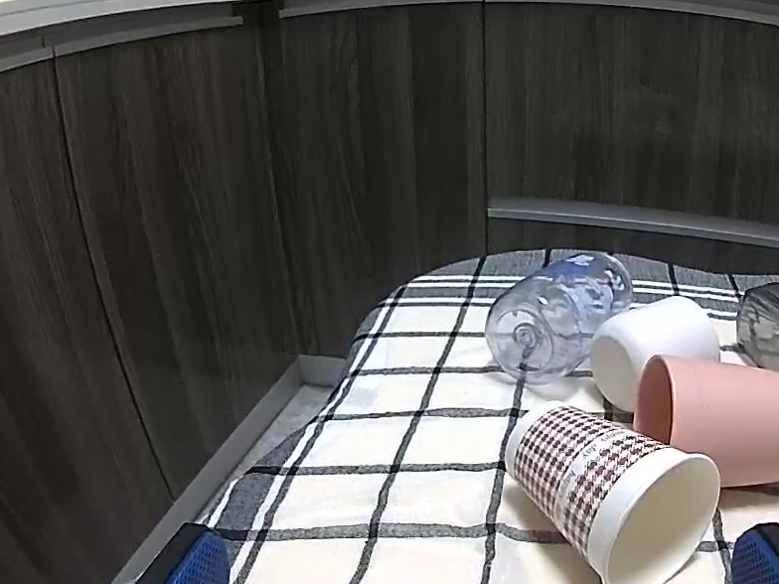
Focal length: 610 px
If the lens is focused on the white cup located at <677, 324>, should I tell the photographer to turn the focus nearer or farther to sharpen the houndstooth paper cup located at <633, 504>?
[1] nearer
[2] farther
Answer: [1]
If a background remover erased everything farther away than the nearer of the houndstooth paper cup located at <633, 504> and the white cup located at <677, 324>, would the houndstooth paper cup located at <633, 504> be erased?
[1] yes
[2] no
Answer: [2]
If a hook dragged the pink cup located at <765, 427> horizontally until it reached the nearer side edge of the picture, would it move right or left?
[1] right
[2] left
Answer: [1]
